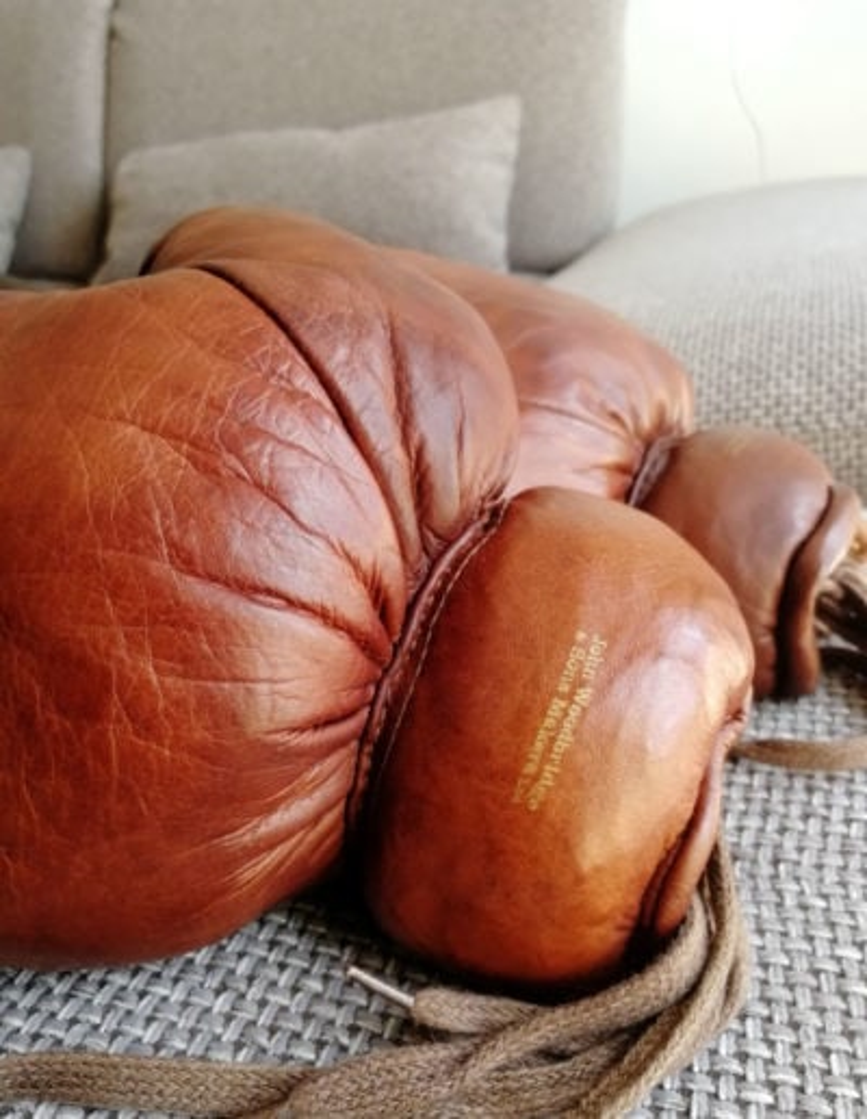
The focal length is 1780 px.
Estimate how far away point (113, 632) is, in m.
0.38
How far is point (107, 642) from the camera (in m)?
0.38
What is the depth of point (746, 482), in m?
0.52
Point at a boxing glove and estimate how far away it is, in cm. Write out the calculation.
Position in the image: (558, 749)
Opposite edges: (484, 979), (631, 510)
Apparent span = sqrt((631 - 484)^2 + (979 - 510)^2) = 491 px
Real span: about 11.5 cm
Distance = focal length * real span / apparent span = 1780 * 11.5 / 491 = 41.7 cm
